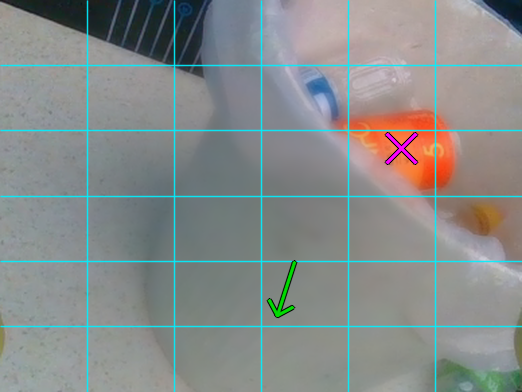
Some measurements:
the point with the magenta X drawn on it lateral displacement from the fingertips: right 0.092 metres
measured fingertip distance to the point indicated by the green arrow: 0.219 metres
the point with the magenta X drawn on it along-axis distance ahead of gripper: 0.228 metres
